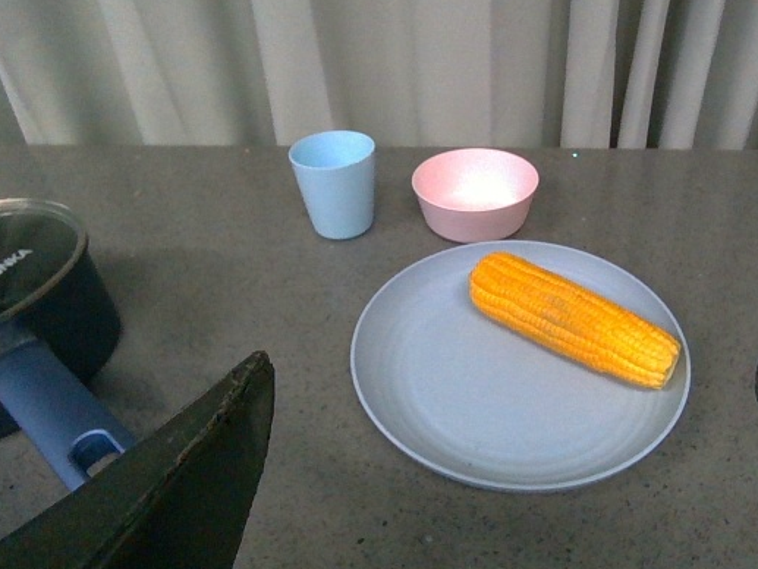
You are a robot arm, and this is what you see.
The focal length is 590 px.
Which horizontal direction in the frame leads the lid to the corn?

Right

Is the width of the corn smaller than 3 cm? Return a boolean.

False

